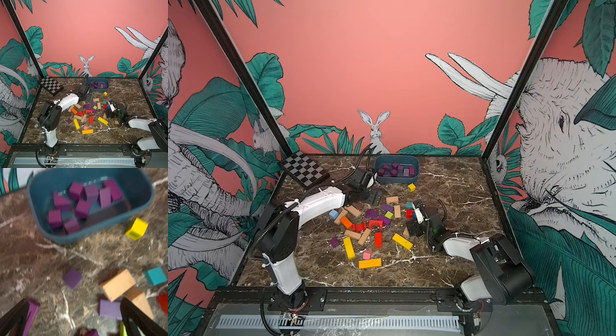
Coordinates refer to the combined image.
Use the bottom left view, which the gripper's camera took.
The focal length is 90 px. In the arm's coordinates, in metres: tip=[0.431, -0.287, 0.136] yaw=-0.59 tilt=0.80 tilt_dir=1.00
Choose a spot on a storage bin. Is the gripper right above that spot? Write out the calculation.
Storage bin: at (72, 237)
Spot straight below the gripper: (75, 292)
Gap right in the picture ≈ -0.002 m
Gap up in the picture ≈ 0.090 m
Picture right, in the arm's axes = (cos(yaw), sin(yaw)) = (cos(-0.59), sin(-0.59)) = (0.831, -0.556)
Picture up, in the arm's axes = (-sin(yaw), cos(yaw)) = (0.556, 0.831)
Move = gap right * picture right + gap up * picture up = -0.002 * (0.831, -0.556) + 0.090 * (0.556, 0.831) = (0.048, 0.076) m
Goal = tip + move = (0.431, -0.287) + (0.048, 0.076) = (0.479, -0.211) m
Distance to move = sqrt(0.048^2 + 0.076^2) = 0.090 m
Lined up (within 0.02 m)? 0.090 >= 0.02, so no
